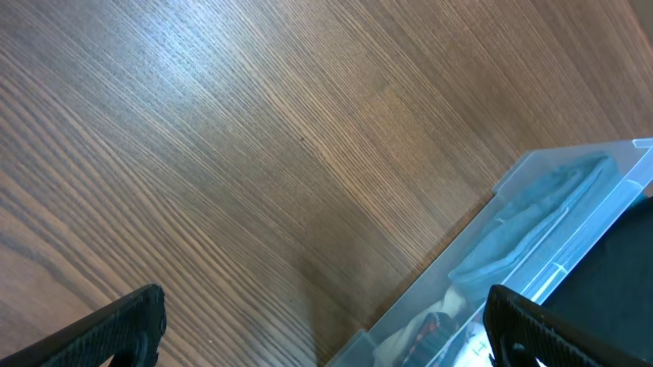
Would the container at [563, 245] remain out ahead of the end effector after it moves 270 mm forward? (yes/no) no
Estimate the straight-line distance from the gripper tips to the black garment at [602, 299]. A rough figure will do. About 280 mm.
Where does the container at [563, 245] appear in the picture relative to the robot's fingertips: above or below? Above.
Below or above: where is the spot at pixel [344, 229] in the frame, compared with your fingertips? Above.
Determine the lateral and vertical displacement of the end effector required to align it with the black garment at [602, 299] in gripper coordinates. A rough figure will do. Right: 218 mm; down: 124 mm.
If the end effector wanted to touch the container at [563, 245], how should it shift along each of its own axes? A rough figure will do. Right: 161 mm; down: 63 mm; forward: 112 mm.
